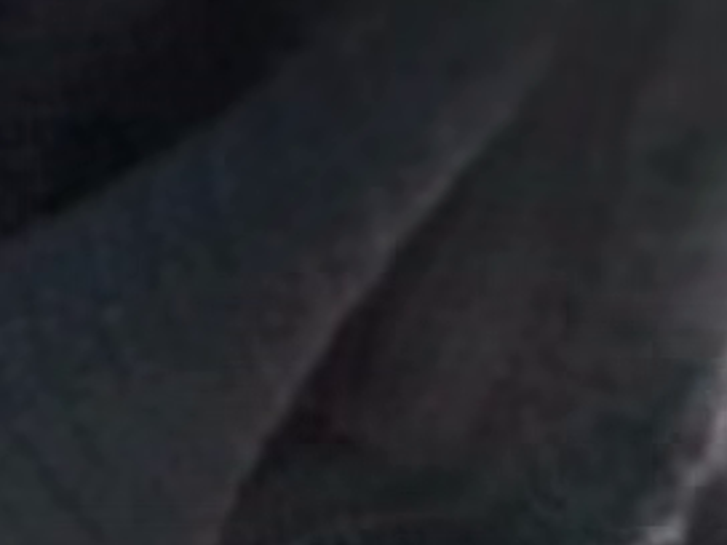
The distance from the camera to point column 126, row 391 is 0.064 m.
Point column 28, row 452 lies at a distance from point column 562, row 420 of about 0.045 m.
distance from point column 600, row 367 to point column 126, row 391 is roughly 0.040 m
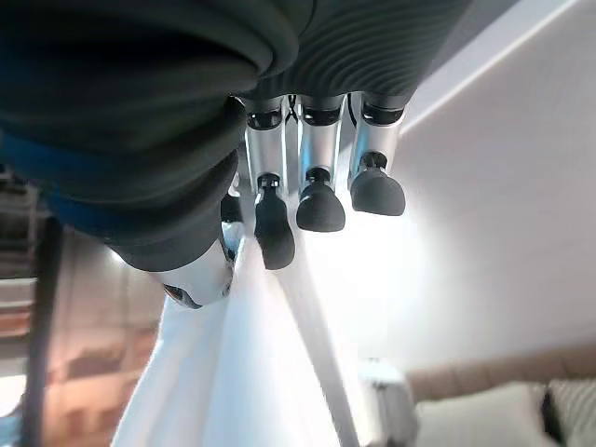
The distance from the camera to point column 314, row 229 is 0.128 m.
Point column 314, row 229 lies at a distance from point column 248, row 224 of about 0.029 m.
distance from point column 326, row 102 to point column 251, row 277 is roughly 0.072 m
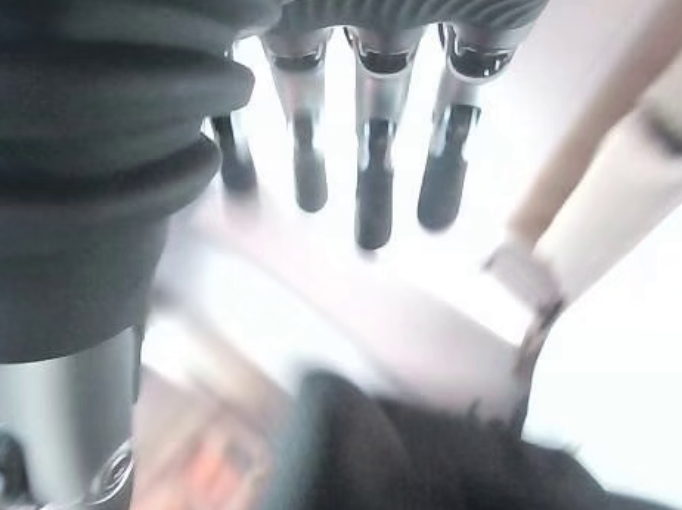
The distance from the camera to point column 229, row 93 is 0.059 m.
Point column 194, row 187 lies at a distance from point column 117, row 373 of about 0.034 m.
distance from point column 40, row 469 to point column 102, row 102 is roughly 0.060 m
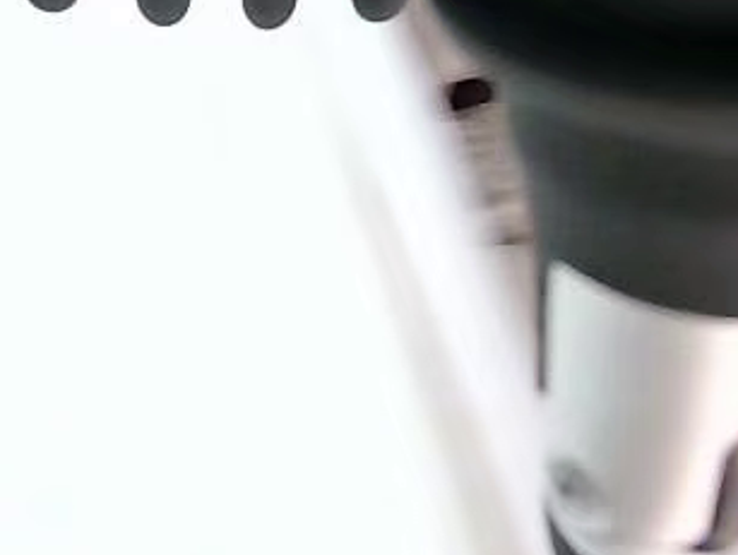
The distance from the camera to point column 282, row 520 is 0.615 m.
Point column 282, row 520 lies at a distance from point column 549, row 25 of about 0.587 m.
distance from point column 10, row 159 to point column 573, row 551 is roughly 0.415 m
